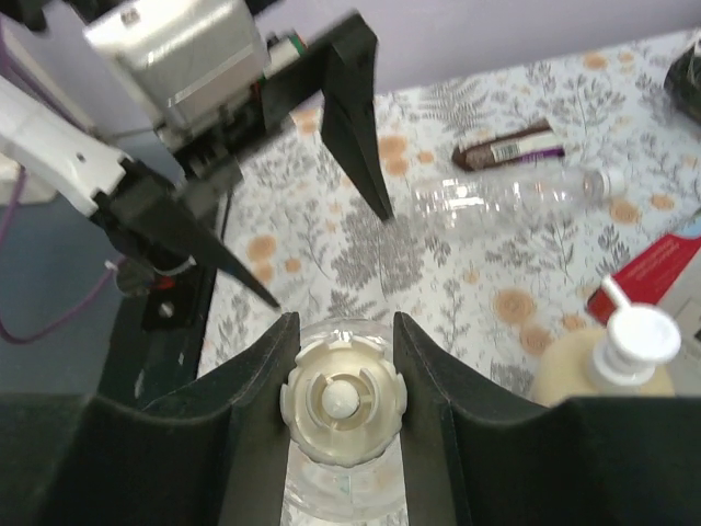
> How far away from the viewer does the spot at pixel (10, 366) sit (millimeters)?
538 millimeters
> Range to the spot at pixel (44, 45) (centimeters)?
63 centimeters
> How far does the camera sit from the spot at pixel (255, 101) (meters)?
0.22 meters
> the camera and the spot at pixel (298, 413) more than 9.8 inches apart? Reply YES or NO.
NO
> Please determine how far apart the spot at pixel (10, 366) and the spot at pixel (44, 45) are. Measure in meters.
0.46 meters
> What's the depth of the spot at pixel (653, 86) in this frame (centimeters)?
53 centimeters
